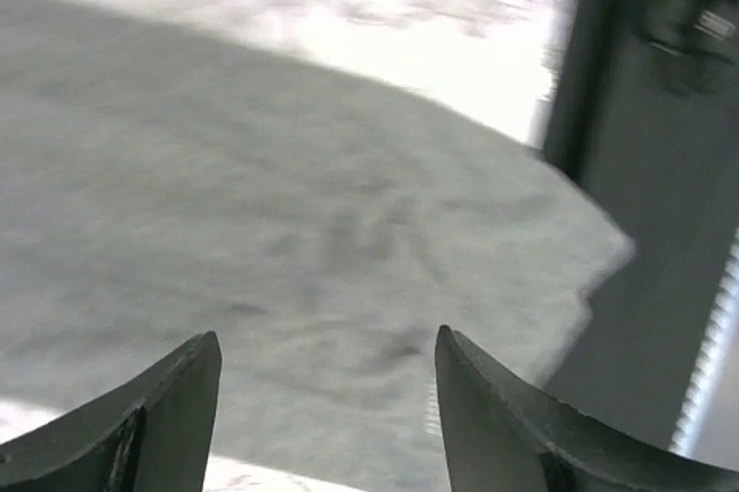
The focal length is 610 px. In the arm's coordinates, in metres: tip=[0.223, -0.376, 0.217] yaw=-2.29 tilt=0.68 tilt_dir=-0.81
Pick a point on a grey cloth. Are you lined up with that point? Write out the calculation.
Grey cloth: at (70, 188)
Going straight down, the gripper lands at: (301, 227)
Offset right in the picture ~ -0.127 m
Offset up in the picture ~ 0.025 m
Picture right, in the arm's axes = (cos(yaw), sin(yaw)) = (cos(-2.29), sin(-2.29)) = (-0.659, -0.752)
Picture up, in the arm's axes = (-sin(yaw), cos(yaw)) = (0.752, -0.659)
Move = offset right * picture right + offset up * picture up = -0.127 * (-0.659, -0.752) + 0.025 * (0.752, -0.659) = (0.102, 0.079) m
Goal = tip + move = (0.223, -0.376) + (0.102, 0.079) = (0.325, -0.297) m
Length of the move = sqrt(0.102**2 + 0.079**2) = 0.129 m
Lined up (within 0.02 m)? 0.129 >= 0.02, so no
